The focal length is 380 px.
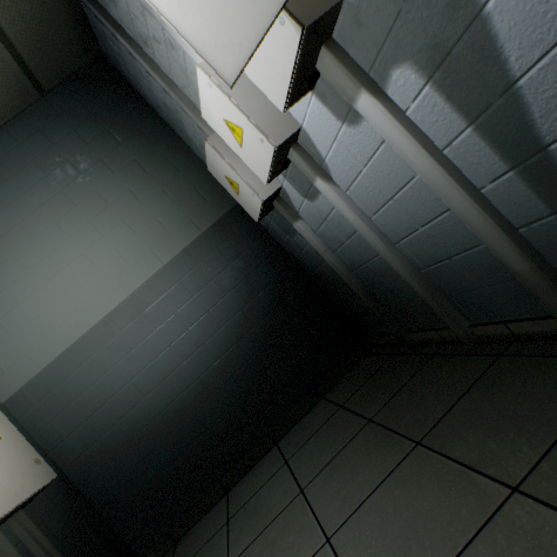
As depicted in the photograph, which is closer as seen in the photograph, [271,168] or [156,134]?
[271,168]

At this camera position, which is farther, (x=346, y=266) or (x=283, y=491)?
(x=346, y=266)

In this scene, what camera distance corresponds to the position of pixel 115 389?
107 inches

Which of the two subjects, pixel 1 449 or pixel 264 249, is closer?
pixel 1 449

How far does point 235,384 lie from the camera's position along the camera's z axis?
2841 mm

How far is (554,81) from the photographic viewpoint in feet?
2.89

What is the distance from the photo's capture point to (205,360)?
2.84 metres

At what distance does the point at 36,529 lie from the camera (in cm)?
188

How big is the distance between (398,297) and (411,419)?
72 centimetres

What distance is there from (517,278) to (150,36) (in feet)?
7.58

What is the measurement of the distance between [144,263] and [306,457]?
187cm

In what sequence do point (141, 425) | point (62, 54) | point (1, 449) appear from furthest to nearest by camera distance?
1. point (62, 54)
2. point (141, 425)
3. point (1, 449)

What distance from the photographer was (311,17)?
43.3 inches

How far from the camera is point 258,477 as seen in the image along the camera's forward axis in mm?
2437

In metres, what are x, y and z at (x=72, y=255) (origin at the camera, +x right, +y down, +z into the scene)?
(-1.61, -0.17, 2.86)

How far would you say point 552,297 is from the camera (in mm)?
1228

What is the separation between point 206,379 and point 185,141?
1932 millimetres

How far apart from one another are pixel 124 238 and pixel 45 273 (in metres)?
0.66

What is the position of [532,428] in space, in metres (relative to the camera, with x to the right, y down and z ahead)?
(0.74, 0.44, 1.11)

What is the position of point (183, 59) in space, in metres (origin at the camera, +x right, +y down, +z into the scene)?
(-0.53, -1.20, 2.15)

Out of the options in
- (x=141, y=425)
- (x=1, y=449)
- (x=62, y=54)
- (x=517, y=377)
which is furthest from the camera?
(x=62, y=54)

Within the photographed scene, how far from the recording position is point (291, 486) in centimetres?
196

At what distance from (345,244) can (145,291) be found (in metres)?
1.61
